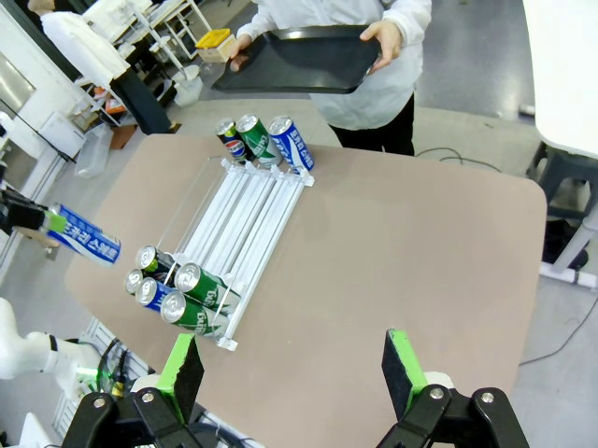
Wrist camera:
The black tray @ (299, 61) is at a depth of 623mm.
Looking through the camera, the spot at pixel (153, 155) is about 1003mm away.
The depth of the spot at pixel (130, 311) minus the depth of the spot at pixel (295, 272) comes out to 116mm.
The straight-line distance between the spot at pixel (584, 235) and the black tray @ (299, 61) is 1069mm.
